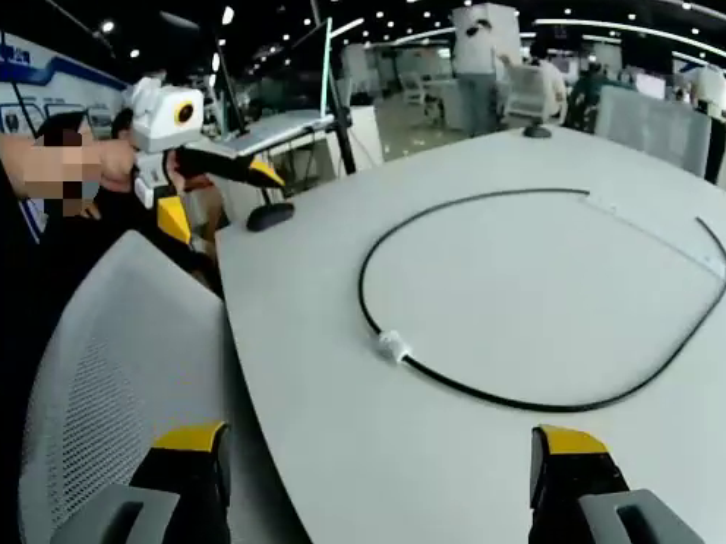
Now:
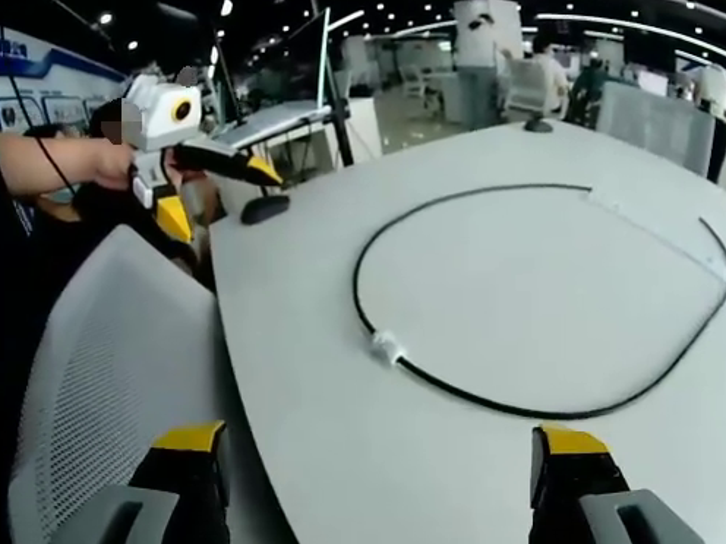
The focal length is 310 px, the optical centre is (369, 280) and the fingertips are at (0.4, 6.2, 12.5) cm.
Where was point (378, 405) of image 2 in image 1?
[384, 404]
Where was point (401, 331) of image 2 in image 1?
[406, 331]
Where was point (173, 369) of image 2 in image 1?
[182, 371]
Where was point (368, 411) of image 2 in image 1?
[375, 409]
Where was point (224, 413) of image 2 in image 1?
[233, 412]
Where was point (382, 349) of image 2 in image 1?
[388, 348]
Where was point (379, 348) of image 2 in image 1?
[385, 348]
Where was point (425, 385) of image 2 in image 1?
[431, 382]
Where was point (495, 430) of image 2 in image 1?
[498, 427]
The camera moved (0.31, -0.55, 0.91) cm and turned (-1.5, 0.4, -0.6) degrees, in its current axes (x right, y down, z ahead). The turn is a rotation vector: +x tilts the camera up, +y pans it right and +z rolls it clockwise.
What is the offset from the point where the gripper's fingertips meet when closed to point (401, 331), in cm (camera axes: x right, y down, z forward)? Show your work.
Match in image 1: (406, 331)
Lens distortion: small
With the camera's turn undone = (406, 331) rotated by (1.5, -0.4, 0.6) degrees = (403, 323)
Disparity in y = 323 - 331 = -8 px, too small to triangulate
Estimated depth ≈ 28.8 cm
Right of the camera = (x - centre x) * depth / focal length = (401 - 369) * 28.8 / 310 = 3.0 cm
Down from the camera = (y - centre y) * depth / focal length = (331 - 280) * 28.8 / 310 = 4.7 cm
Offset = (right, down, depth) - fingertips = (3.0, 4.7, 28.8) - (0.4, 6.2, 12.5) = (2.6, -1.5, 16.3) cm
Between the fingers? no
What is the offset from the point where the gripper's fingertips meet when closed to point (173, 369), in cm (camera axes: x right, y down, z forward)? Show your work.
Match in image 1: (182, 371)
Lens distortion: too large to triangulate
Estimated depth ≈ 25.7 cm
Right of the camera ≈ -19.7 cm
Down from the camera ≈ 9.0 cm
Offset = (right, down, depth) - fingertips = (-19.7, 9.0, 25.7) - (0.4, 6.2, 12.5) = (-20.1, 2.8, 13.2) cm
Between the fingers? no
